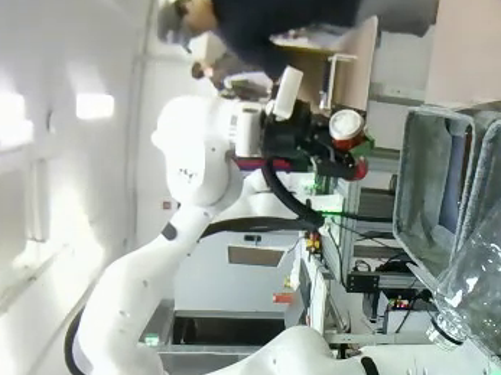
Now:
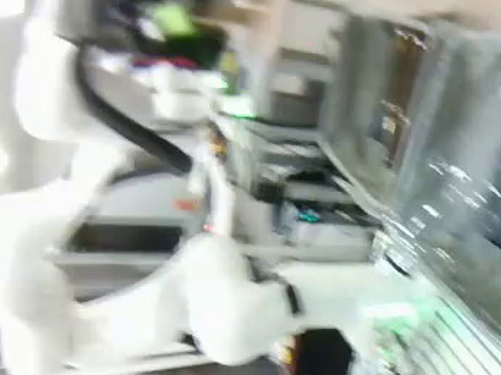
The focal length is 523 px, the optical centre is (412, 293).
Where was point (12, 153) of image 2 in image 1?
[109, 246]
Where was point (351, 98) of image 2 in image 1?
[417, 187]
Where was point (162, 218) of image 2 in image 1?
[266, 312]
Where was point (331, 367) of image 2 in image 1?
out of view
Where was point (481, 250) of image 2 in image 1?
out of view
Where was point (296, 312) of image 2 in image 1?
out of view
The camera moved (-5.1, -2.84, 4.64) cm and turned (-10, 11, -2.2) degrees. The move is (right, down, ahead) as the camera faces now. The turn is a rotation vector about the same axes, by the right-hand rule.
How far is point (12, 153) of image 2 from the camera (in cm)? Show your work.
Match in image 1: (109, 246)
Lens distortion: too large to triangulate
Depth ~ 342.9 cm
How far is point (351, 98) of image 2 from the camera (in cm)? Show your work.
Match in image 1: (417, 187)
Lens distortion: too large to triangulate
Depth ~ 79.9 cm
